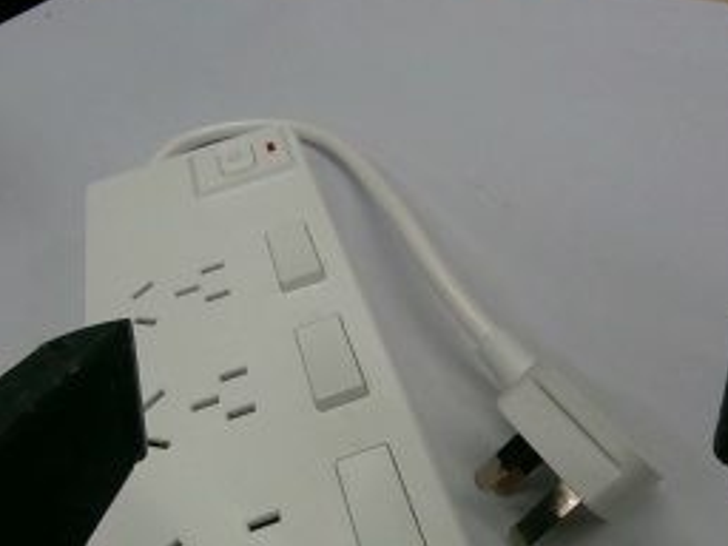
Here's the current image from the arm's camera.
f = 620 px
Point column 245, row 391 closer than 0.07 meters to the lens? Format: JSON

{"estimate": false}

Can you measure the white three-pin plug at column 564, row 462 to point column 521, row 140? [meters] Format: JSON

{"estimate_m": 0.158}

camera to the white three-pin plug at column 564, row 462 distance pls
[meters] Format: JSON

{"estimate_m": 0.131}

